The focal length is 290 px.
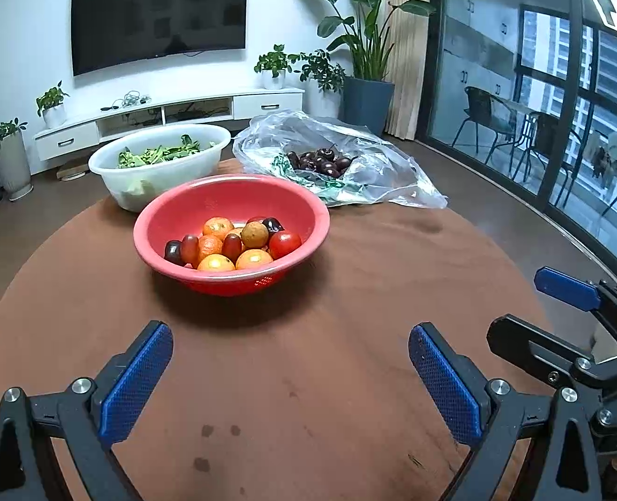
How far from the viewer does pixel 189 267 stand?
0.269 meters

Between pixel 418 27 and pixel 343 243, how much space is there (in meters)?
2.669

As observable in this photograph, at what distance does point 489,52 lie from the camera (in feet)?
6.913

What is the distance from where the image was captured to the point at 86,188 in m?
1.435

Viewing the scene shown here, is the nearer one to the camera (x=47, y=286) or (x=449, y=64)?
(x=47, y=286)

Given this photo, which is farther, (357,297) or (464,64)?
(464,64)

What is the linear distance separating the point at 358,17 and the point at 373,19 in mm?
277

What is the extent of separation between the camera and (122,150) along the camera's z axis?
1.349ft

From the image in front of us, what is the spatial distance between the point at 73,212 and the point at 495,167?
11.201 feet

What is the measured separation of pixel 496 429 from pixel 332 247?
0.970 feet

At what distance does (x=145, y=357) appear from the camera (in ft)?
0.271

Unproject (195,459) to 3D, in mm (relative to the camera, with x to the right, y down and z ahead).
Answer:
(-73, 141, 145)

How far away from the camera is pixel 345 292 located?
28.8 cm

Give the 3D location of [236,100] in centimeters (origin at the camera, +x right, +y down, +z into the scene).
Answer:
(-49.6, -106.1, 179.6)

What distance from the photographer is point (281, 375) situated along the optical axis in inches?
8.29

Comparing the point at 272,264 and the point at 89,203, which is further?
the point at 89,203

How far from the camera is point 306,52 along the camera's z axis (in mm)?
1974

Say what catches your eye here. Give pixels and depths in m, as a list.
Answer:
- television (159, 13): 1.306 m
